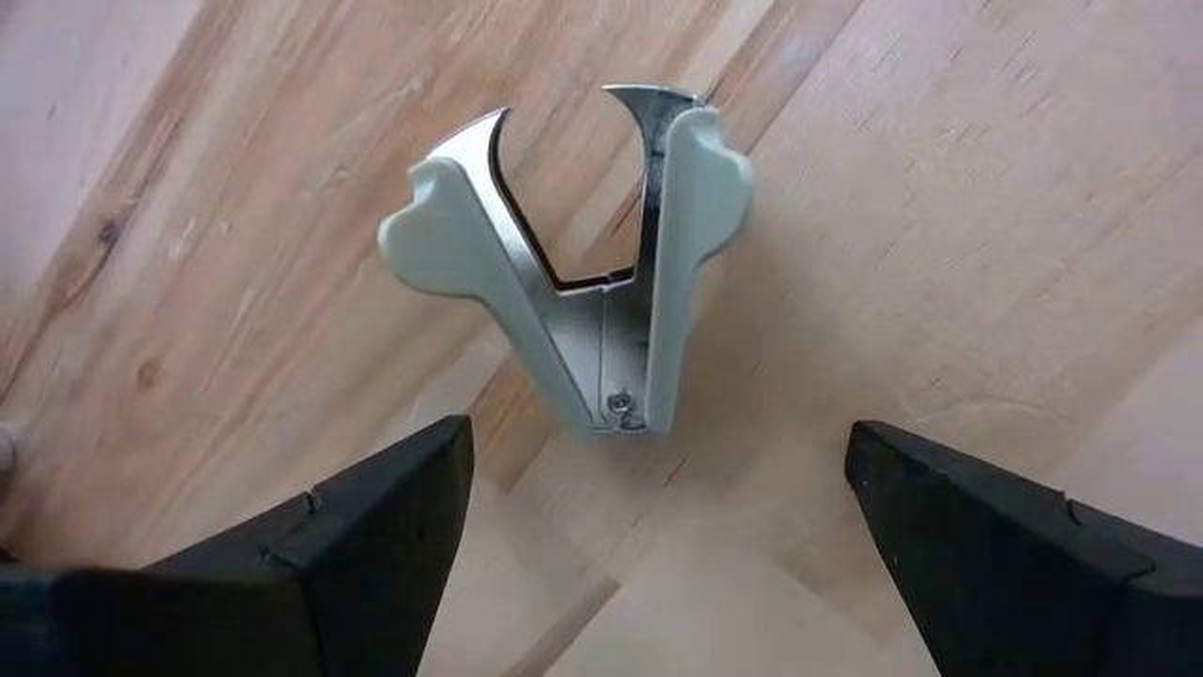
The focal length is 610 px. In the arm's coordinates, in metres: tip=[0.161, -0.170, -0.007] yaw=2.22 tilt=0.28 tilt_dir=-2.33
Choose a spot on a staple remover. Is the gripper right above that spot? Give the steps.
Staple remover: at (579, 335)
Going straight down, the gripper lands at: (661, 446)
Offset right in the image ≈ -0.014 m
Offset up in the image ≈ 0.022 m
Image right, in the arm's axes = (cos(yaw), sin(yaw)) = (cos(2.22), sin(2.22)) = (-0.605, 0.797)
Image up, in the arm's axes = (-sin(yaw), cos(yaw)) = (-0.797, -0.605)
Move = offset right × image right + offset up × image up = -0.014 × (-0.605, 0.797) + 0.022 × (-0.797, -0.605) = (-0.009, -0.024) m
Target = tip + move = (0.161, -0.170) + (-0.009, -0.024) = (0.152, -0.194) m
Distance to move = √((-0.009)² + (-0.024)²) = 0.026 m
Lined up (within 0.02 m)? 0.026 ≥ 0.02, so no
